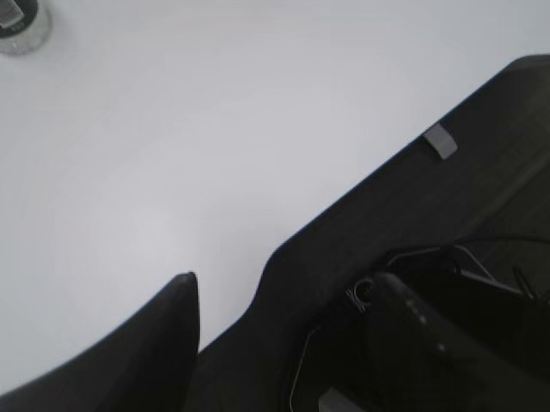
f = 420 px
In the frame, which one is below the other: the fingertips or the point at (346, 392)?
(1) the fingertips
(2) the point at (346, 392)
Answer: 2
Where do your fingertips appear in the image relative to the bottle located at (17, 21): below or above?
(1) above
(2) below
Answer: 2
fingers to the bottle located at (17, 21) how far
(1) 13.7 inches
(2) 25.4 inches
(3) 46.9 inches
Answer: 1
